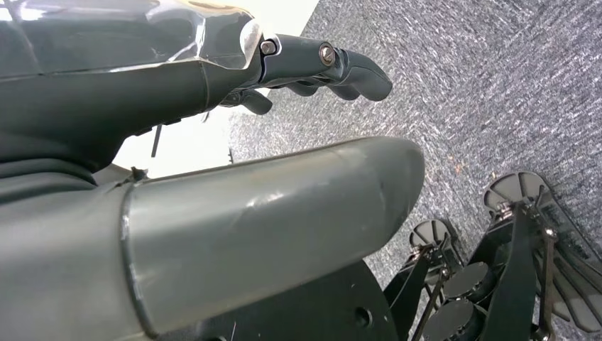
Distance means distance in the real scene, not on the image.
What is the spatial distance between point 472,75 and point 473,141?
133 millimetres

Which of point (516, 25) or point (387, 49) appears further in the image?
point (387, 49)

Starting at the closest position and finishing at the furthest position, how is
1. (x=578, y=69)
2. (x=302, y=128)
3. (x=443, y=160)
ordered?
(x=578, y=69), (x=443, y=160), (x=302, y=128)

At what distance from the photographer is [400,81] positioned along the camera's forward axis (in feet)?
2.53

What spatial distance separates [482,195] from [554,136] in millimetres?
153

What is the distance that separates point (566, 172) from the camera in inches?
18.58

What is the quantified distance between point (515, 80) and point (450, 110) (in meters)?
0.13

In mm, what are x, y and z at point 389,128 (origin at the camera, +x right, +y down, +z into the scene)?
(230, -104, 801)

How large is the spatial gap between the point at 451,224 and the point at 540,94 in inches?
11.18

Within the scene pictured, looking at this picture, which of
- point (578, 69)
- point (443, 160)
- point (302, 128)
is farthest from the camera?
point (302, 128)

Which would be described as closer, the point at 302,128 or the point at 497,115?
the point at 497,115

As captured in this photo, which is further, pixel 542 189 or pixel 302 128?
pixel 302 128

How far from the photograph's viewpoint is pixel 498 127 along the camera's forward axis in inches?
22.10

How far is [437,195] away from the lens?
2.193ft

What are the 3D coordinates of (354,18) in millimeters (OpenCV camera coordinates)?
(162, -456, 932)

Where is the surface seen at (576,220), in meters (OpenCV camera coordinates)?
(0.413, 0.079, 0.456)

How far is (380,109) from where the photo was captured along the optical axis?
0.83 meters

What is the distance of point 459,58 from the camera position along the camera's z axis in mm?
634

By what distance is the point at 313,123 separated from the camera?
1129mm

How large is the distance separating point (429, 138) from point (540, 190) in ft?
0.84

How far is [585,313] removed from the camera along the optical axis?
0.41 m

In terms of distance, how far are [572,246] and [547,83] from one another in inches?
10.24

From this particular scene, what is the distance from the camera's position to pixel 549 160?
0.49m
